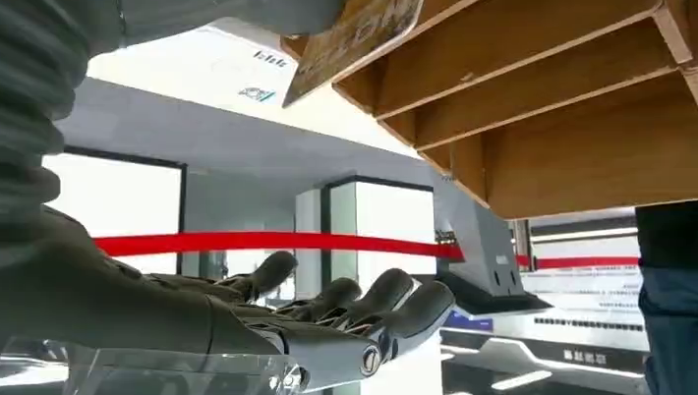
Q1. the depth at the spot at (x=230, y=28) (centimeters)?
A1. 24.3 centimeters.

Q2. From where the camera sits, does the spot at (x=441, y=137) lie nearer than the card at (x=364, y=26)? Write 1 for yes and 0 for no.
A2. 0

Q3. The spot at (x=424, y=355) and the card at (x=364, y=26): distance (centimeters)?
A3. 247.6 centimeters.

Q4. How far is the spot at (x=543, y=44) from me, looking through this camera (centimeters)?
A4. 13.2 centimeters.

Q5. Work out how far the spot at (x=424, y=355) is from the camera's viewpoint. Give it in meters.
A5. 2.369 meters.

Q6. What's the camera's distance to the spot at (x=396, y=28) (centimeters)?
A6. 9.6 centimeters.

